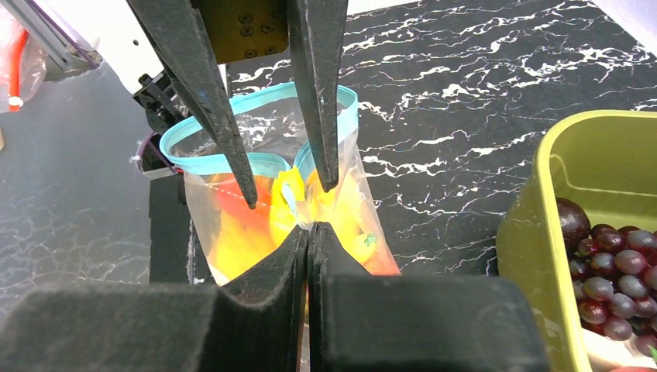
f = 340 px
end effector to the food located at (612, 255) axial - 6 centimeters
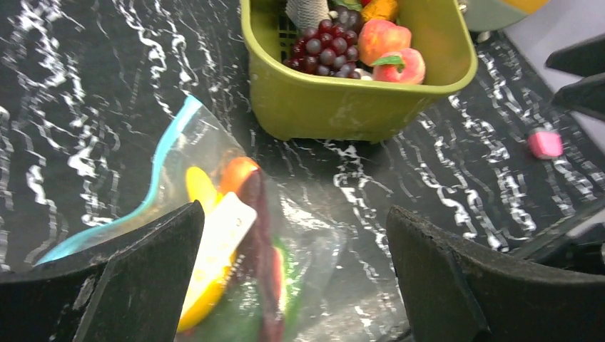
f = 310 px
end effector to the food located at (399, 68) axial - 30 centimeters
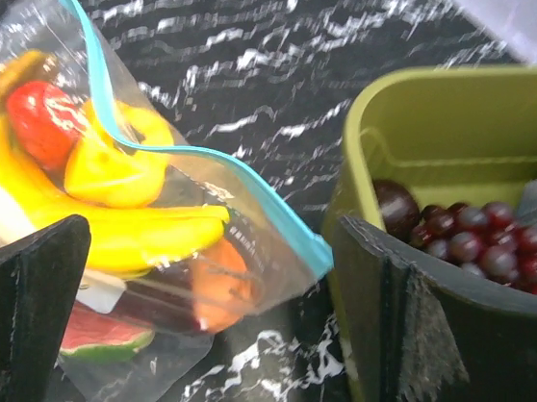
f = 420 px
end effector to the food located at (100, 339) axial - 1 centimeter
